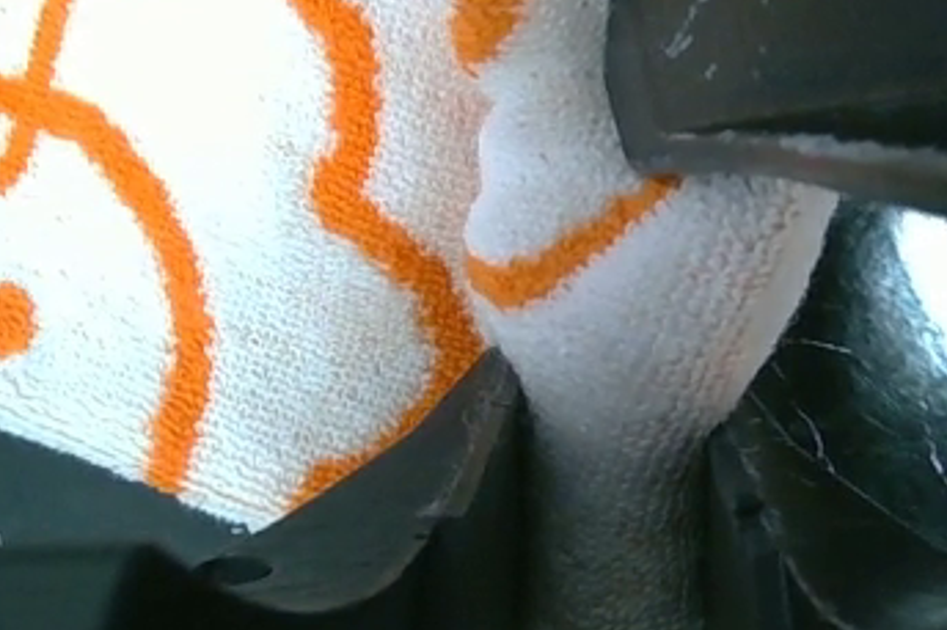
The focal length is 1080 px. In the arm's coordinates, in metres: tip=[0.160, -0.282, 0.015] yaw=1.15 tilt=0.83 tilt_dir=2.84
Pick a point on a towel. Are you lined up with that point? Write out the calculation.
Towel: pixel (177, 127)
Spot straight below the gripper: (612, 394)
Offset right in the picture ~ -0.062 m
Offset up in the picture ~ 0.036 m
Picture right, in the arm's axes = (cos(yaw), sin(yaw)) = (cos(1.15), sin(1.15)) = (0.408, 0.913)
Picture up, in the arm's axes = (-sin(yaw), cos(yaw)) = (-0.913, 0.408)
Move = offset right * picture right + offset up * picture up = -0.062 * (0.408, 0.913) + 0.036 * (-0.913, 0.408) = (-0.058, -0.042) m
Goal = tip + move = (0.160, -0.282) + (-0.058, -0.042) = (0.102, -0.324) m
Length of the move = sqrt((-0.058)**2 + (-0.042)**2) = 0.072 m
Lined up (within 0.02 m)? 0.072 >= 0.02, so no
